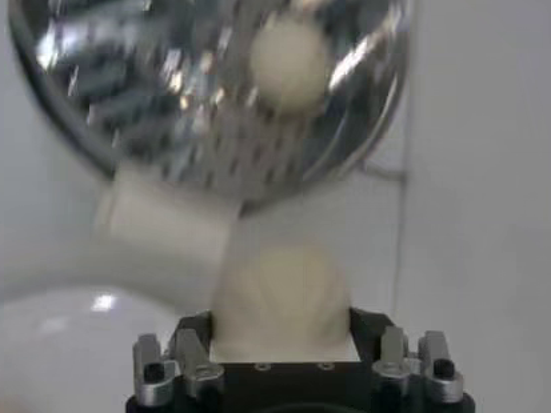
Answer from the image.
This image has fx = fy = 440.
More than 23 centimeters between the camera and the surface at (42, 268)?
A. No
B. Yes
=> B
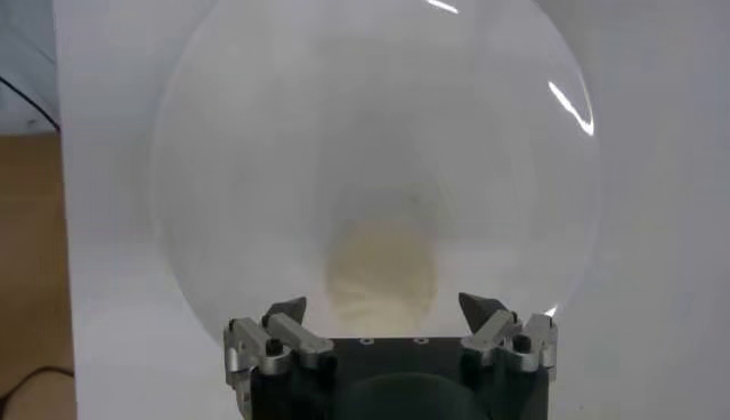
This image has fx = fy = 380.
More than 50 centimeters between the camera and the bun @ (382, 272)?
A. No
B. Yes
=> A
